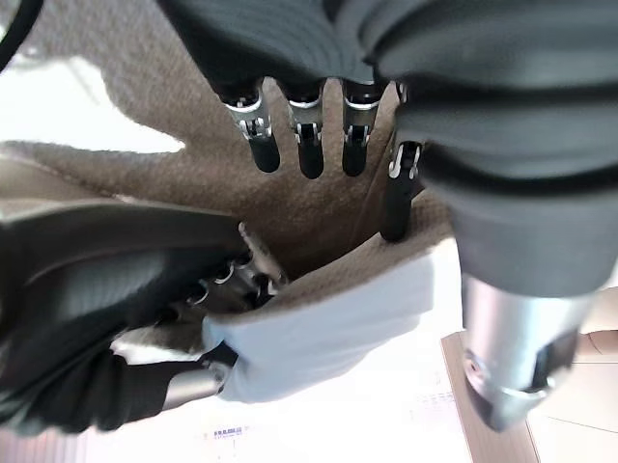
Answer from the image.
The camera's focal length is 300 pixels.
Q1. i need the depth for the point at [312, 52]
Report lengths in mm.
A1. Its depth is about 68 mm.

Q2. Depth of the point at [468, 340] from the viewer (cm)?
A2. The point at [468, 340] sits about 9.4 cm away.

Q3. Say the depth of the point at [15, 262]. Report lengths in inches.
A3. The camera is 4.3 in from the point at [15, 262].

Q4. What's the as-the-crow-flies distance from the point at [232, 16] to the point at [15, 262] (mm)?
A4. Best guess: 114 mm.

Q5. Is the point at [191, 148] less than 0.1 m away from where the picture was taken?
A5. Nope.

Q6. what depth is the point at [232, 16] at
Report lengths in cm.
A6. Close to 6.2 cm.

